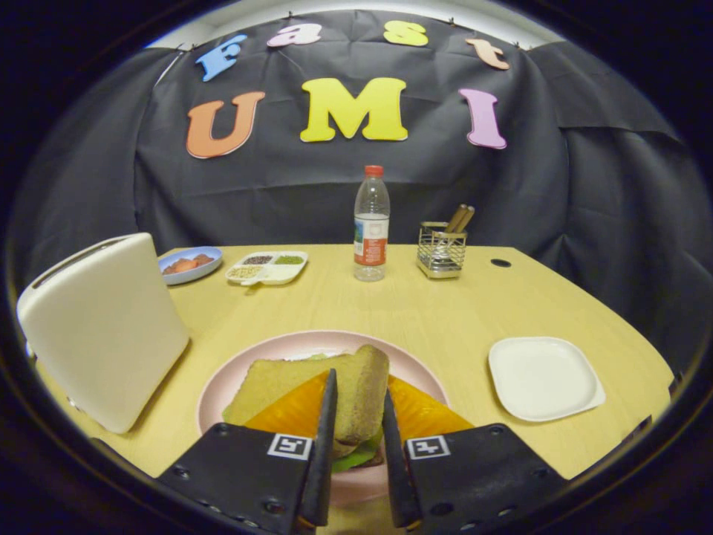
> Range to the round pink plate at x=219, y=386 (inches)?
Roughly 6.4 inches.
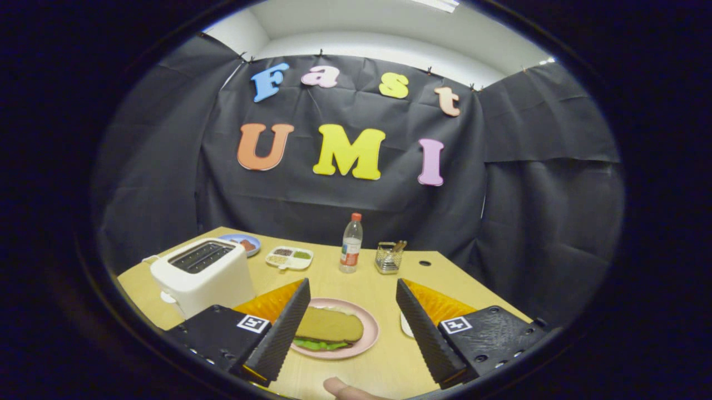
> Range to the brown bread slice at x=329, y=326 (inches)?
Roughly 10.7 inches.
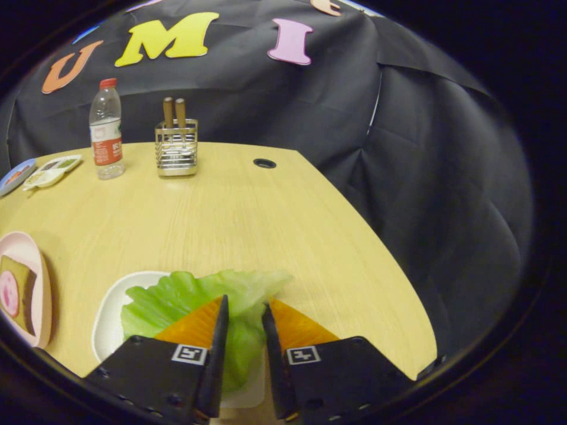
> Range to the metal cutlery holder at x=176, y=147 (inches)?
Roughly 11.2 inches.
